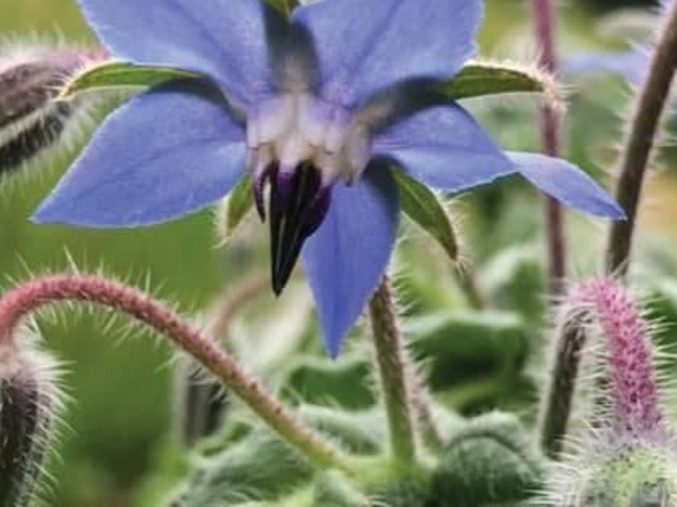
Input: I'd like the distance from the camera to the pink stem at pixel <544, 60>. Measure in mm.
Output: 149
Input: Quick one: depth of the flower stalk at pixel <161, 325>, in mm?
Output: 120
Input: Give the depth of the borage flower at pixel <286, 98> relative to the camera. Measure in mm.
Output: 115
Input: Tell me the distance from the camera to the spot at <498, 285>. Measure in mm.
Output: 158
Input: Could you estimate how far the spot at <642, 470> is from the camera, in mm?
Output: 113
